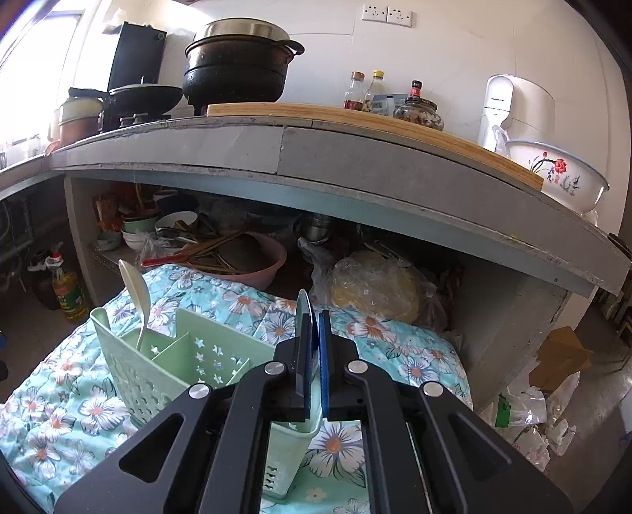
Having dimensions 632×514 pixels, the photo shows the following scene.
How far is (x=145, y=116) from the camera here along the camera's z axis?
445mm

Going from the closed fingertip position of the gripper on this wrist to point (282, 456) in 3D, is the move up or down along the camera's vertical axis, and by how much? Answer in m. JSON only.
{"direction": "down", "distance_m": 0.071}

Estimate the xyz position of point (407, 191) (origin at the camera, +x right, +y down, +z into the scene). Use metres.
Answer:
(0.097, -0.071, 0.230)

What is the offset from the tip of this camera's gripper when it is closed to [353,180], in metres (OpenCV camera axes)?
(0.041, -0.120, 0.113)

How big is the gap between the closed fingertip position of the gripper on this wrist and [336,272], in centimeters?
34.2

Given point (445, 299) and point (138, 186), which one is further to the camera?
point (138, 186)

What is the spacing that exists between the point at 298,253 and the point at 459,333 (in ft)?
1.665

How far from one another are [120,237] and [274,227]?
60.5cm

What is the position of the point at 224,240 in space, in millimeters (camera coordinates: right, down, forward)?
(-240, -55, 630)

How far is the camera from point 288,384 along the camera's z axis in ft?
0.253

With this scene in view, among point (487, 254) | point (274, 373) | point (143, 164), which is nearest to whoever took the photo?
point (274, 373)

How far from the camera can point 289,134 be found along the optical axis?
0.241 metres

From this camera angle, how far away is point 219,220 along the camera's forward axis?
74.6 cm

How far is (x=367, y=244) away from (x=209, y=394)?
1.672 feet

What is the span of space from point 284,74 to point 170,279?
21.52 inches

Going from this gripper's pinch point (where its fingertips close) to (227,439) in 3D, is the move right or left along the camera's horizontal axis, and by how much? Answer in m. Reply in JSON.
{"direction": "left", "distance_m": 0.023}

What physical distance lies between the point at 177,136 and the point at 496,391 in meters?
0.759

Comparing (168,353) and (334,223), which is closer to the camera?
(168,353)

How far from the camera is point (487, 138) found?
0.402 m

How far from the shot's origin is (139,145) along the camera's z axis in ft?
0.998

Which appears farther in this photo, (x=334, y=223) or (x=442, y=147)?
(x=334, y=223)

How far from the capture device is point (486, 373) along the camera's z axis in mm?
348

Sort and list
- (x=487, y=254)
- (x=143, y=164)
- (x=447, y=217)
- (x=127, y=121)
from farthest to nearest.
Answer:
(x=127, y=121), (x=143, y=164), (x=487, y=254), (x=447, y=217)

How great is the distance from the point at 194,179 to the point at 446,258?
68.8 cm

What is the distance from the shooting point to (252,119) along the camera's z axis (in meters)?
0.244

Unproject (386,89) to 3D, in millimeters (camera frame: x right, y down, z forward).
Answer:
(238, -558, 621)

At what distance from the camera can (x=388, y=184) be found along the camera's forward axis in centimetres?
23.3
